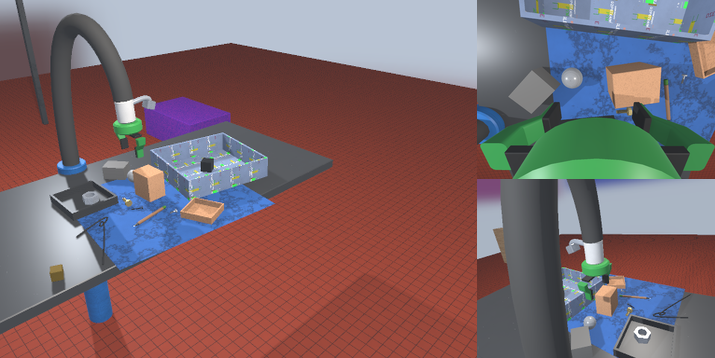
From the viewpoint of this photo, the ball @ (571, 77) is 195mm away.
Along the camera's viewing axis, the block @ (534, 89) is 198mm out.
Seen from the camera, the pen @ (667, 99) lies at a depth of 251mm.
